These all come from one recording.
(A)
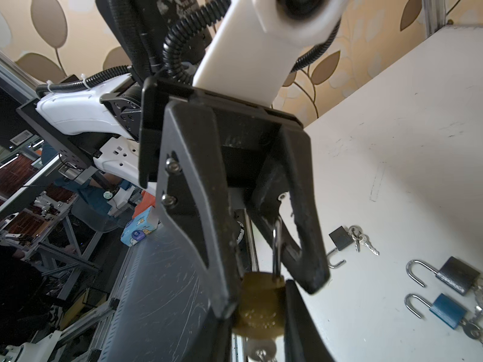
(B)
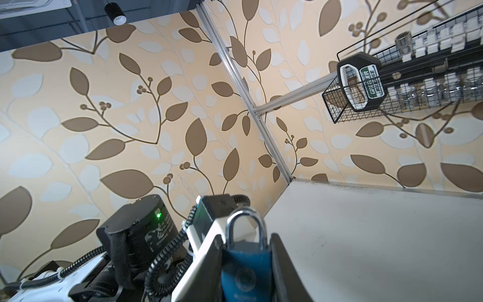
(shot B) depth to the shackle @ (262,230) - 84 millimeters
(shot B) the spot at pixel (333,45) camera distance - 516 millimeters
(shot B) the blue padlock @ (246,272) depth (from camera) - 71 millimeters
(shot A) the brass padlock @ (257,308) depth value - 85 millimeters
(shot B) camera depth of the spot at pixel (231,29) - 757 millimeters
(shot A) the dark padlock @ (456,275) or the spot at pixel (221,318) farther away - the dark padlock @ (456,275)
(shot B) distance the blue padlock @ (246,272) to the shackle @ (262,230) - 19 millimeters
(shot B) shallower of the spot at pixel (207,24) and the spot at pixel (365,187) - the spot at pixel (365,187)
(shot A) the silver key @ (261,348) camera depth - 88 millimeters
